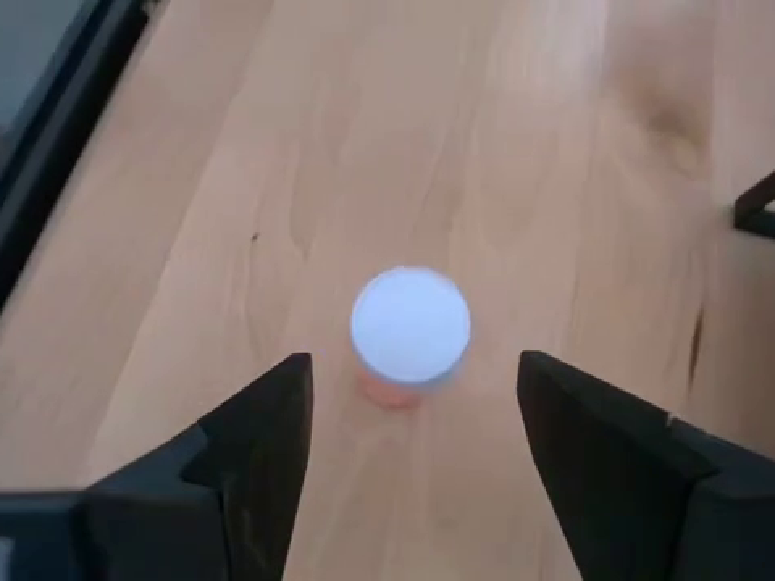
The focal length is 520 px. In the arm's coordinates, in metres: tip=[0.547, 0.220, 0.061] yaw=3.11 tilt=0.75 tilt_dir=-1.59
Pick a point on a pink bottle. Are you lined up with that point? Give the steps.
Pink bottle: pixel (410, 333)
Going straight down, the gripper lands at: (424, 380)
Offset right in the picture ≈ -0.003 m
Offset up in the picture ≈ 0.011 m
Picture right, in the arm's axes = (cos(yaw), sin(yaw)) = (cos(3.11), sin(3.11)) = (-1.000, 0.032)
Picture up, in the arm's axes = (-sin(yaw), cos(yaw)) = (-0.032, -1.000)
Move = offset right · picture right + offset up · picture up = -0.003 · (-1.000, 0.032) + 0.011 · (-0.032, -1.000) = (0.003, -0.011) m
Target = tip + move = (0.547, 0.220) + (0.003, -0.011) = (0.550, 0.209) m
Length of the move = √(0.003² + (-0.011)²) = 0.011 m
Lined up (within 0.02 m)? 0.011 < 0.02, so yes
